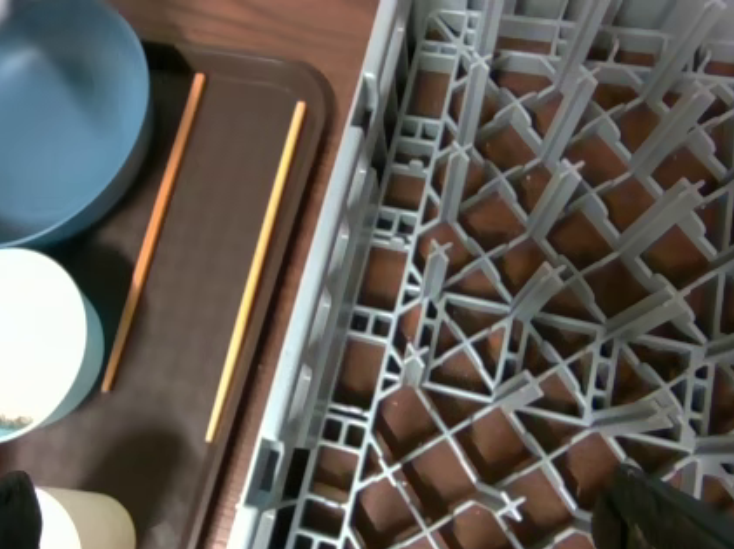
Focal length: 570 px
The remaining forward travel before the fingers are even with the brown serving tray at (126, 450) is 8.6 inches.
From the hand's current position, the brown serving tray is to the left.
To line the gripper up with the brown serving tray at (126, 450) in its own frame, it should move 4.6 inches left and 6.3 inches down.
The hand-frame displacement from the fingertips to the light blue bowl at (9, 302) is 7.9 inches left, 3.1 inches down and 10.6 inches forward.
